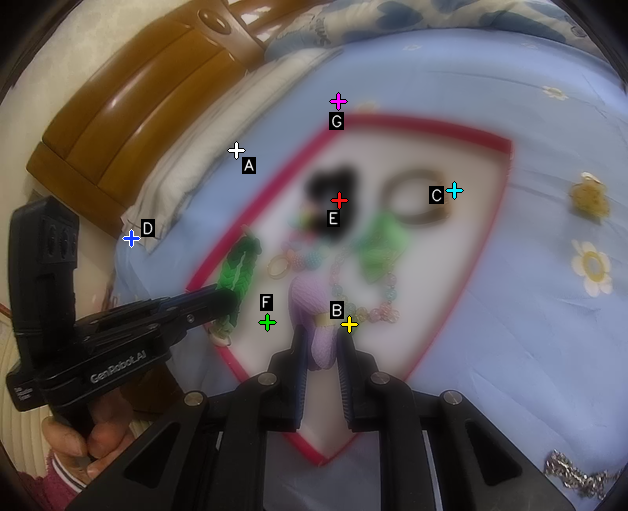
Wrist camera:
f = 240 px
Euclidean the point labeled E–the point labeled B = 4.1 in.
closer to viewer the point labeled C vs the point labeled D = The point labeled C.
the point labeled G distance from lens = 13.3 in.
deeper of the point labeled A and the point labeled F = The point labeled A.
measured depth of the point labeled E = 7.9 in.
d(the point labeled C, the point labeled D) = 25.7 in.
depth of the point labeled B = 6.3 in.
